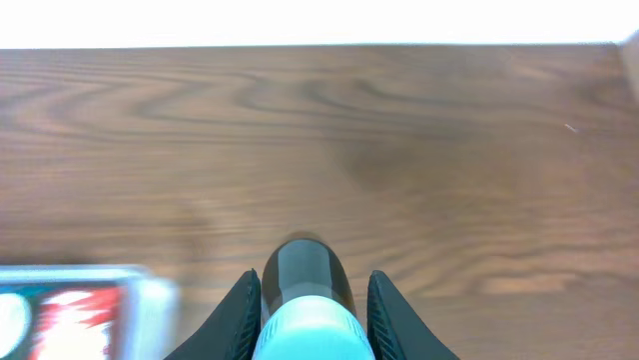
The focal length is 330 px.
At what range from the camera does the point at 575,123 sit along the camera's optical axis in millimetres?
439

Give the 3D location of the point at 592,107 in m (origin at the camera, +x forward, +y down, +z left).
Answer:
(0.448, -0.099, -0.385)

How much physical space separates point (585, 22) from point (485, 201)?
0.294m

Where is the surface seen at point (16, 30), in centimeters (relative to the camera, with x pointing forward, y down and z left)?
(42.2, -19.4, 39.3)

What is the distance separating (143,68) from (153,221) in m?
0.222

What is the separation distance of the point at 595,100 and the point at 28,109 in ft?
2.549

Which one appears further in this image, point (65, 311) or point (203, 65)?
point (203, 65)

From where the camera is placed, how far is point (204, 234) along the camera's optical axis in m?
0.379

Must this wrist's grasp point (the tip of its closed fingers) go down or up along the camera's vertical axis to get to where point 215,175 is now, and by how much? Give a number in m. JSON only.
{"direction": "up", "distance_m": 0.039}

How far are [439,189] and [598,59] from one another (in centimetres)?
33.1

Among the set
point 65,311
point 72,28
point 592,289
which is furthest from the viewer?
point 72,28

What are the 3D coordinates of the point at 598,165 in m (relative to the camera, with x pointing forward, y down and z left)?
(0.419, -0.017, -0.369)

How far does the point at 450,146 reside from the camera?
42.3 centimetres

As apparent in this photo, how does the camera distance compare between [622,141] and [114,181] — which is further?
[622,141]

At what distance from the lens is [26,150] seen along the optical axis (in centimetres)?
40.8

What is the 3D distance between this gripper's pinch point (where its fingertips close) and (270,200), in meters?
0.305

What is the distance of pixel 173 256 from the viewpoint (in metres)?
0.371

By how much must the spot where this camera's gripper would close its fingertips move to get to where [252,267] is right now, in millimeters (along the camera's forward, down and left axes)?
(274, 66, 73)

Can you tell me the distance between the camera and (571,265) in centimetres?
37.6

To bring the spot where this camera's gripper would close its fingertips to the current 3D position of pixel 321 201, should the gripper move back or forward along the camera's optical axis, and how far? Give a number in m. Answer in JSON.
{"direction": "forward", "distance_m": 0.301}

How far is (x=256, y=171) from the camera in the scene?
1.333ft

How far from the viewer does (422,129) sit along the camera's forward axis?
1.412ft

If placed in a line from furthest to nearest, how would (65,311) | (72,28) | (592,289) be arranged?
(72,28) → (592,289) → (65,311)

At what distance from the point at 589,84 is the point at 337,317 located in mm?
574

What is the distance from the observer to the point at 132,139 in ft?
1.366

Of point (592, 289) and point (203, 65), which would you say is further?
point (203, 65)

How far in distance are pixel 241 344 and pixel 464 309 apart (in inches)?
14.17
